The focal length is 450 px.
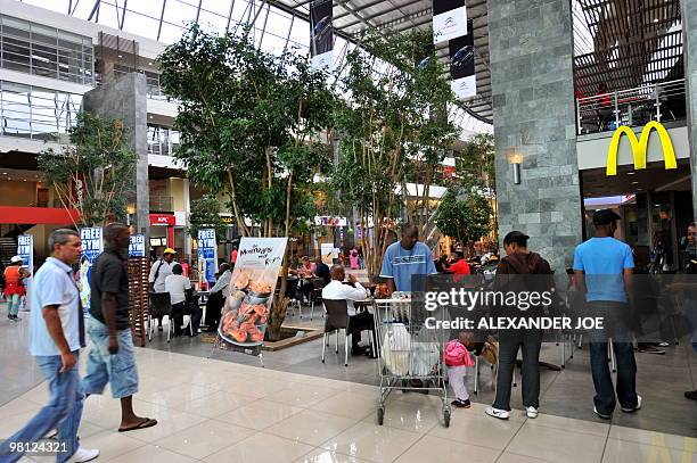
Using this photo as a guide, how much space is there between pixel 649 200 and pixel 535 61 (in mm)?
8505

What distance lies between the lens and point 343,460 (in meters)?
2.98

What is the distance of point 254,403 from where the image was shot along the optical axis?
4.17 meters

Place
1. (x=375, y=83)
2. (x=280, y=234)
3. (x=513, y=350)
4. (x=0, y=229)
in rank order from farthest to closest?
(x=0, y=229) → (x=375, y=83) → (x=280, y=234) → (x=513, y=350)

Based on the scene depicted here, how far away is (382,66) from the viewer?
35.3 feet

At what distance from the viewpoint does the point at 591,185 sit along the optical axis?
12.8 metres

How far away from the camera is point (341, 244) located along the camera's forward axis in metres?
32.2

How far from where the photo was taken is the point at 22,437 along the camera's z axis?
8.49ft

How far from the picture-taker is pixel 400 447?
312 centimetres

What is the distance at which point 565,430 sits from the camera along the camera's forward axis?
3297 millimetres

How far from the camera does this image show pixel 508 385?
11.6 feet

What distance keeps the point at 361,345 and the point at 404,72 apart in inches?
266

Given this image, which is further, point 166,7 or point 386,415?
point 166,7

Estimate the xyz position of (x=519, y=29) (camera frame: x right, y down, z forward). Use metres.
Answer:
(3.21, -3.80, 8.47)

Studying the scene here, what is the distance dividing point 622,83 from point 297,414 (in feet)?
65.9

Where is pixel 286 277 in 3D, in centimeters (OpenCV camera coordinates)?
(-99, 73, 723)

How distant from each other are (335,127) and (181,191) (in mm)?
20414

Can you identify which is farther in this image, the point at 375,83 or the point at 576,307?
the point at 375,83

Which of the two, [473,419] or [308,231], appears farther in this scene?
[308,231]

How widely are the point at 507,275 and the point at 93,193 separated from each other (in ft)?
58.5

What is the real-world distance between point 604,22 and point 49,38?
22900 mm

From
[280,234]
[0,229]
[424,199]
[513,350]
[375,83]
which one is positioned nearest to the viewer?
[513,350]

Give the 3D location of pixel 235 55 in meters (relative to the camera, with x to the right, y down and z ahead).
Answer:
(-1.74, -2.72, 6.95)
